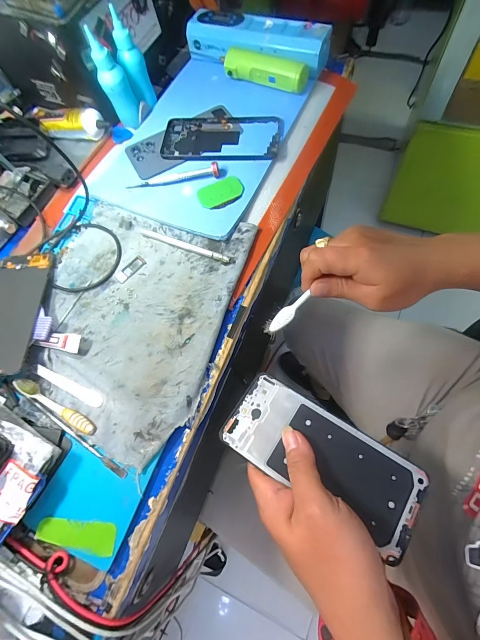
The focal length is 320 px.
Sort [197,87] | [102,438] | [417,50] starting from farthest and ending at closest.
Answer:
[417,50] > [197,87] > [102,438]

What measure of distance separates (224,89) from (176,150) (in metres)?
0.16

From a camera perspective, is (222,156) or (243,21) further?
(243,21)

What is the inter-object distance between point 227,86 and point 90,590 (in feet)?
2.10

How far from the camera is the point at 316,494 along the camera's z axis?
8.63 inches

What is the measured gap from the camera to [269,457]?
260 mm

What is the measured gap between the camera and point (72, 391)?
331 mm

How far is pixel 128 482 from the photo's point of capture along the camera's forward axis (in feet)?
0.97

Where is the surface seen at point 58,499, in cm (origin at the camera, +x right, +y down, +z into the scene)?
(-17.0, 16.8, 29.7)

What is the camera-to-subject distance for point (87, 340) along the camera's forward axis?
35.4 cm

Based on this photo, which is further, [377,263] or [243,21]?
[243,21]

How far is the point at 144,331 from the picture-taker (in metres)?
0.35

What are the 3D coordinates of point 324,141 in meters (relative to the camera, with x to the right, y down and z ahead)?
(0.127, -0.267, 0.476)

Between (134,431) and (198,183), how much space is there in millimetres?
304

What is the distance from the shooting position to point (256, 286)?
365mm

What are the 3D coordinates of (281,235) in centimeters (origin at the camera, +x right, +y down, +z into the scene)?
(5.1, -10.5, 39.3)

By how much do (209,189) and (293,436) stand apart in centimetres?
30.7

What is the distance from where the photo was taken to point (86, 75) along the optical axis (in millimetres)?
411

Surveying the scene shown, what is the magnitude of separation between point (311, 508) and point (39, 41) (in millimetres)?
581

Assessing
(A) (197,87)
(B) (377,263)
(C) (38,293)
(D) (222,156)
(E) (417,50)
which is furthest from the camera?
(E) (417,50)

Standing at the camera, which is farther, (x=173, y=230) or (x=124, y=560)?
(x=173, y=230)

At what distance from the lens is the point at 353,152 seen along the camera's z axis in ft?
4.60

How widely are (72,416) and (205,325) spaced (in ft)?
0.52
